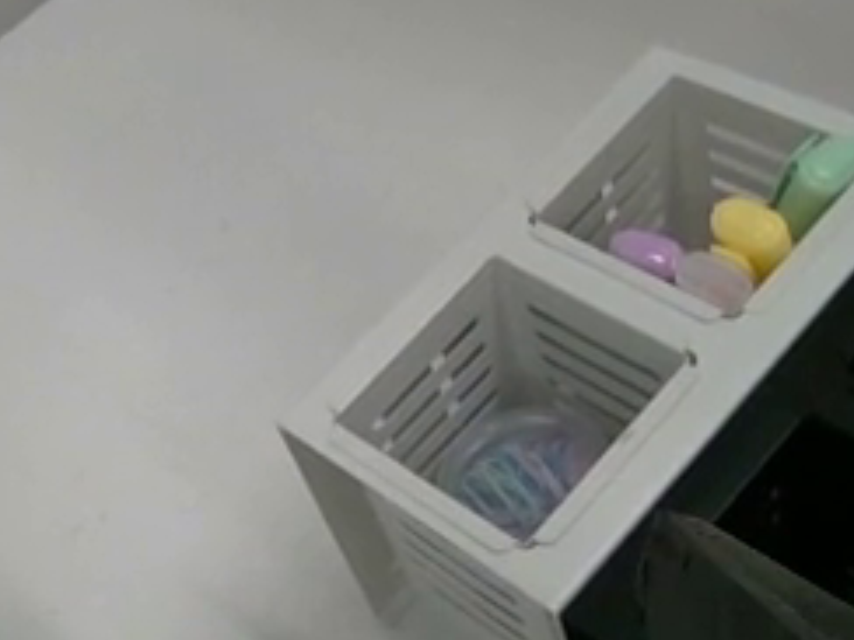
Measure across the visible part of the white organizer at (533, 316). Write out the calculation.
True size ≈ 22.7 cm
Edges: (389, 615), (758, 83)
Size in pixels = sqrt((758 - 389)^2 + (615 - 83)^2) = 647 px
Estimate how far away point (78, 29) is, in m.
0.803
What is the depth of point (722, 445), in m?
0.367
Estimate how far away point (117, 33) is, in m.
0.790
